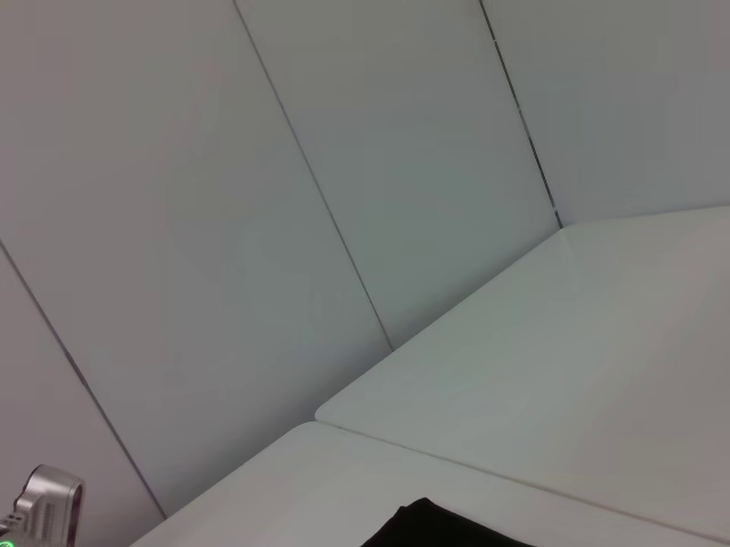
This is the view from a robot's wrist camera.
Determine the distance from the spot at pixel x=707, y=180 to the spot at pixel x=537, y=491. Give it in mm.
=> 587 mm
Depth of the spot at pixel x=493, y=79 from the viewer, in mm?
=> 1101 mm
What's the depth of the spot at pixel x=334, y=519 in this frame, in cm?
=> 65.5 cm
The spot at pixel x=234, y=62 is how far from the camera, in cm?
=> 89.1 cm
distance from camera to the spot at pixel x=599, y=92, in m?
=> 1.005 m
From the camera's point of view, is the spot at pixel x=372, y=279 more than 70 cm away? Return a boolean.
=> true
